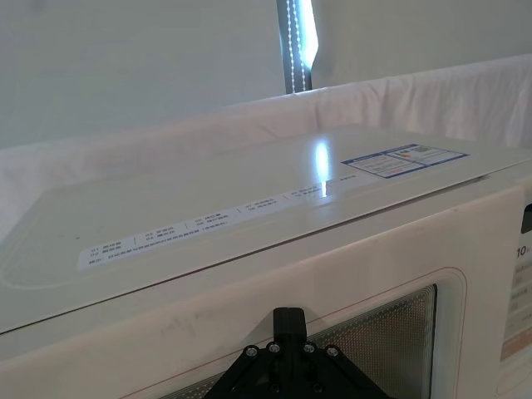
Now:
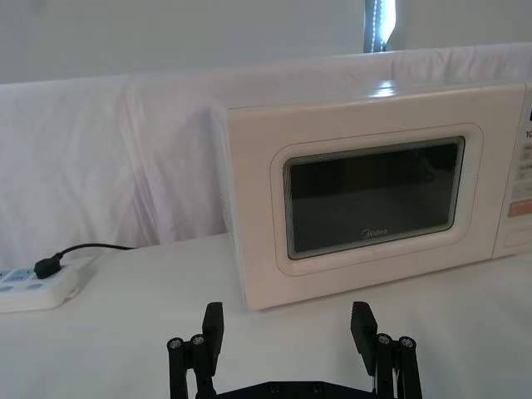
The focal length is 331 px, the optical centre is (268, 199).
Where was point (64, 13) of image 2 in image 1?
out of view
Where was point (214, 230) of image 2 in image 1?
hidden
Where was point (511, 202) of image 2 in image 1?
[503, 343]
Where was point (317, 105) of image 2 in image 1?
[120, 329]
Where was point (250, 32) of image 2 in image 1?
[133, 71]
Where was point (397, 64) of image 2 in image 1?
[323, 107]
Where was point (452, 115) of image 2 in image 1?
[408, 264]
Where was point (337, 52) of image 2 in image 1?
[253, 86]
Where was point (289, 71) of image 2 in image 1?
[173, 136]
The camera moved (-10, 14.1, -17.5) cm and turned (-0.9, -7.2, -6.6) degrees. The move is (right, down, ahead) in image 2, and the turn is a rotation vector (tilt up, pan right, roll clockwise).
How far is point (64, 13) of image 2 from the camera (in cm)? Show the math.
Match in image 1: out of view, so can't triangulate
Depth by eye ≈ 68.4 cm
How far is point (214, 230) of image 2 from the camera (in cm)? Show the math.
Match in image 1: hidden, so can't triangulate
Depth by eye ≈ 68.6 cm
